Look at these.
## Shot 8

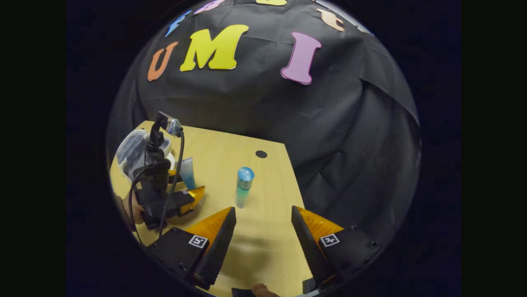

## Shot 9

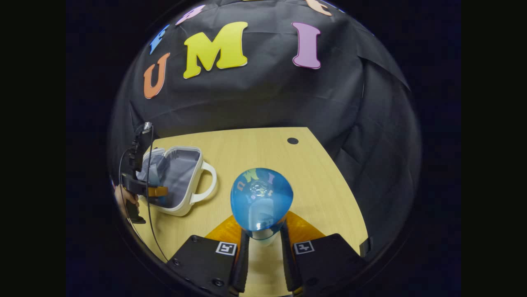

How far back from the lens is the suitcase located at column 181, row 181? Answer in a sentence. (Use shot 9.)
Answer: The depth of the suitcase located at column 181, row 181 is 392 millimeters.
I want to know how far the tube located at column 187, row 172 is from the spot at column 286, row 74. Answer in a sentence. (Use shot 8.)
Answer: The tube located at column 187, row 172 and the spot at column 286, row 74 are 574 millimeters apart.
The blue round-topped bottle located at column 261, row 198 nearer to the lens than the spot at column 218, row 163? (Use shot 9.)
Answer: Yep.
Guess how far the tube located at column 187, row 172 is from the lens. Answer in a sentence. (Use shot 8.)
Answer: The photo places the tube located at column 187, row 172 at a depth of 278 millimeters.
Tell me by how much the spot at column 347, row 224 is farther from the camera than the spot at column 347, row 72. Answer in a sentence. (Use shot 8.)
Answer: The depth of the spot at column 347, row 224 minus the depth of the spot at column 347, row 72 comes out to 125 millimeters.
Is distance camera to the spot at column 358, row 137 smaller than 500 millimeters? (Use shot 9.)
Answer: Nope.
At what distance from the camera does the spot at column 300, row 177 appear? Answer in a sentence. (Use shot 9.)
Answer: The photo places the spot at column 300, row 177 at a depth of 425 millimeters.
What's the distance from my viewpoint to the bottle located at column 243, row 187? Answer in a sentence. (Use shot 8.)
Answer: The bottle located at column 243, row 187 lies at roughly 268 millimeters from the camera.
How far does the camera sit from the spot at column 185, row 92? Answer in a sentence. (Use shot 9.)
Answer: The range from the camera to the spot at column 185, row 92 is 527 millimeters.
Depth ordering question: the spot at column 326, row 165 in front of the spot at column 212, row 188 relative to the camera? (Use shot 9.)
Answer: Nope.
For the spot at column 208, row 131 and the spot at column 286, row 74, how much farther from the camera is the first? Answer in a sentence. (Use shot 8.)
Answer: The range offset of the spot at column 208, row 131 beyond the spot at column 286, row 74 is 179 millimeters.
